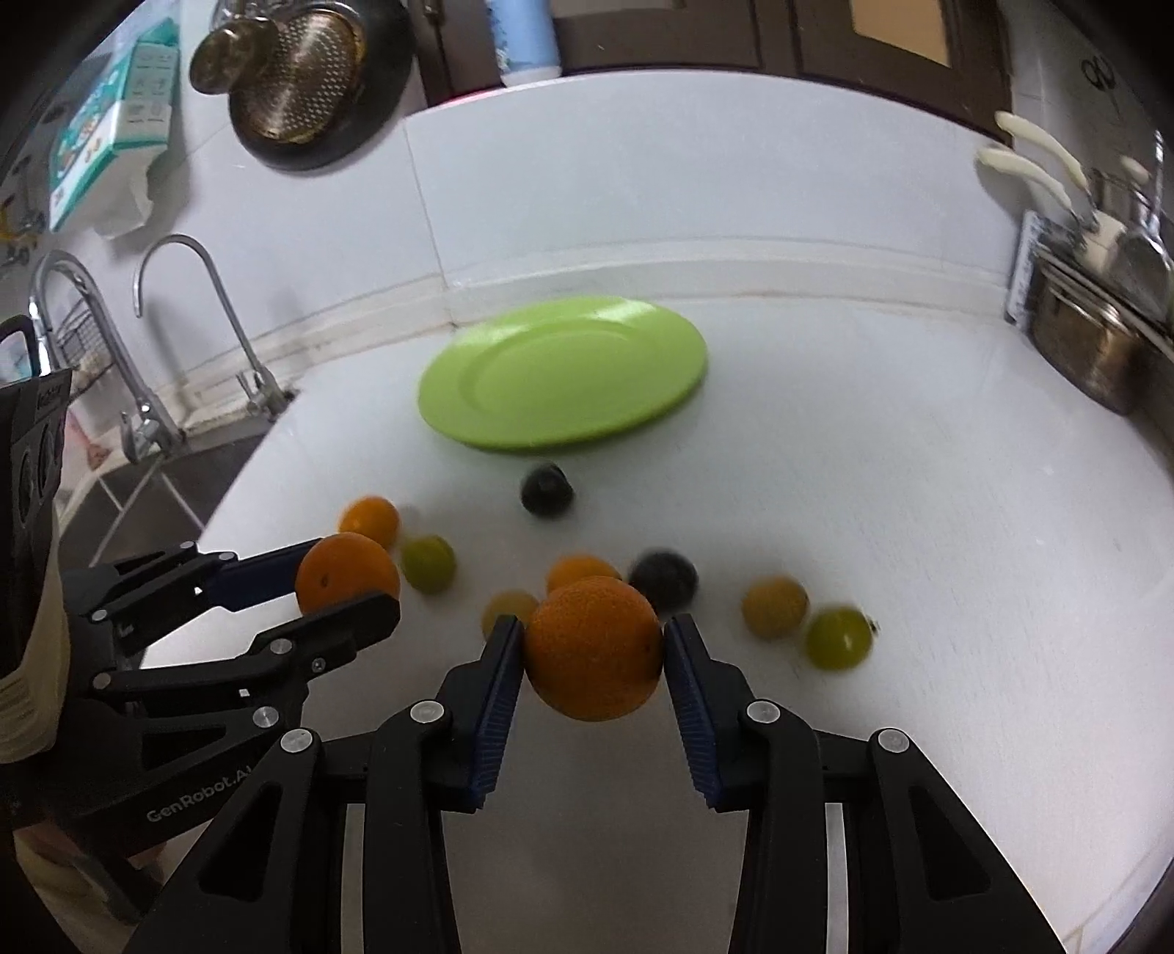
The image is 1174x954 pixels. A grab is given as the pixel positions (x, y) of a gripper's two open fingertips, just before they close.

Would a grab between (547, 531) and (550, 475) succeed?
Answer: Yes

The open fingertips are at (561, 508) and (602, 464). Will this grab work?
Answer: No

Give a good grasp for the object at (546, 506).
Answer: [[500, 536], [591, 472]]

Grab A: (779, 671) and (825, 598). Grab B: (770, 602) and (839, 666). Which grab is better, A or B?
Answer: A

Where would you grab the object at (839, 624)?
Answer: [[780, 674], [822, 594]]

